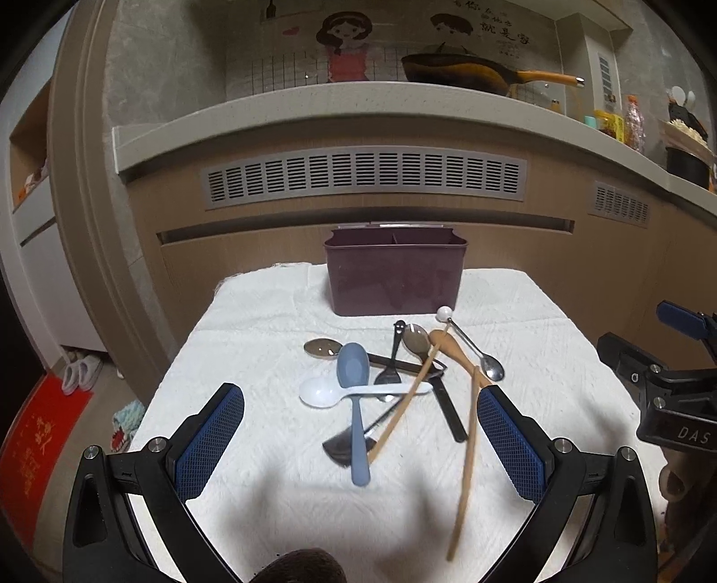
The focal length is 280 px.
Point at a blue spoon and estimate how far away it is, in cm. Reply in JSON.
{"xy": [352, 365], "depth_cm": 27.6}
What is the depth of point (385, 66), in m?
0.686
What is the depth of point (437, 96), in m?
0.313
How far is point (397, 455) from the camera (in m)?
0.205
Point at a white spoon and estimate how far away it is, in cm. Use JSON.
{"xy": [319, 391], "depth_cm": 26.6}
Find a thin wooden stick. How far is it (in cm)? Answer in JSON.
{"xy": [374, 452], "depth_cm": 20.7}
